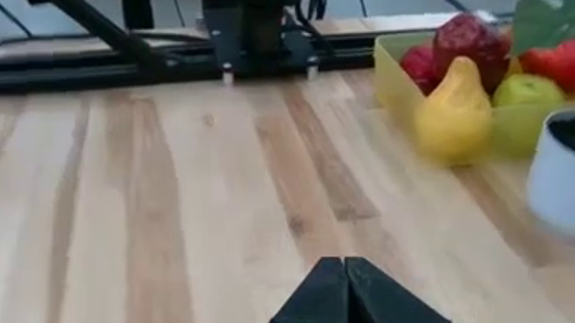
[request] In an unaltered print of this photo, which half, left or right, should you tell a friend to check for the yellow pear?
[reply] right
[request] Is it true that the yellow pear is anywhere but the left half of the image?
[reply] yes
